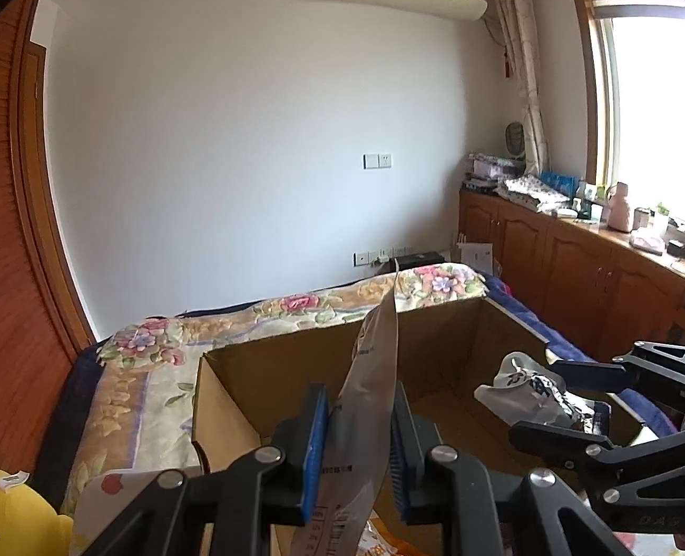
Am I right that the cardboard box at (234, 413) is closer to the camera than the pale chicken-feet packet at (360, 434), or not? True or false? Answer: false
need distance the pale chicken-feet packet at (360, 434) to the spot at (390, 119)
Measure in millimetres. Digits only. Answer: 1911
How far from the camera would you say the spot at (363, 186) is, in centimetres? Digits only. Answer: 183.5
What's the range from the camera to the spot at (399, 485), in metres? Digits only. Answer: 0.068
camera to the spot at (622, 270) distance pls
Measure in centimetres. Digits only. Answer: 95.7
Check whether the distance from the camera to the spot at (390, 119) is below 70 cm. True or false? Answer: false
